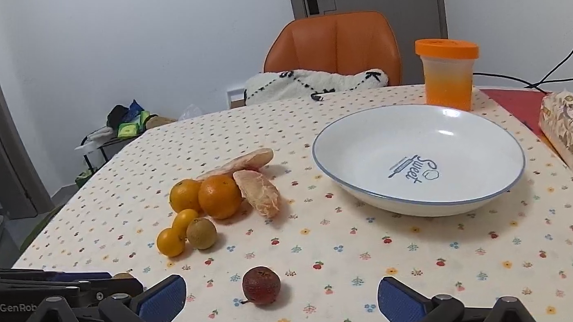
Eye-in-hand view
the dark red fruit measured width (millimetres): 25
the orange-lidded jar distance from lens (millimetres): 358
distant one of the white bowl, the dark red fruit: white bowl
